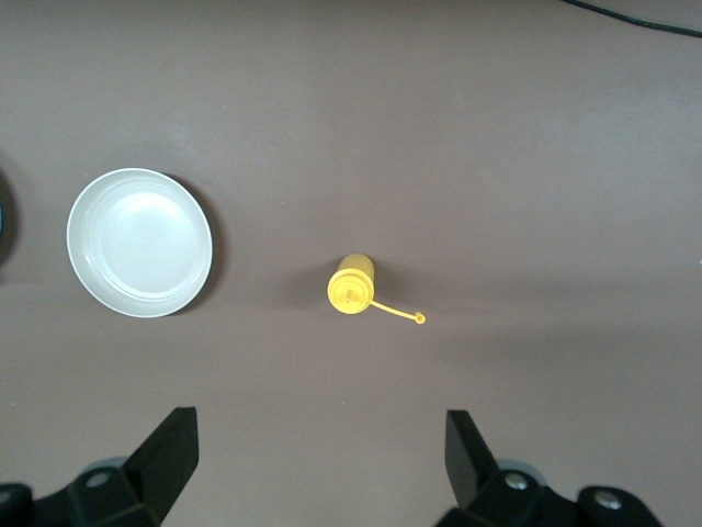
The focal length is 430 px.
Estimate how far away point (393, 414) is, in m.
0.605
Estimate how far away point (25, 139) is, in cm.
56.9
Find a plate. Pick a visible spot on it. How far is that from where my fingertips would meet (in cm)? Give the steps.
Where the fingertips would meet: at (325, 420), depth ≈ 16.4 cm
Plate: at (137, 231), depth ≈ 57.4 cm
Ahead = object depth - fingertip depth = 57.4 - 16.4 = 41.0 cm
Right of the fingertips ≈ -28.3 cm
Down from the fingertips ≈ -10.7 cm
Distance = sqrt(ahead^2 + right^2 + down^2) = sqrt(41.0^2 + (-28.3)^2 + (-10.7)^2) = 51.0 cm
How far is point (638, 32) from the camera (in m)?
0.509
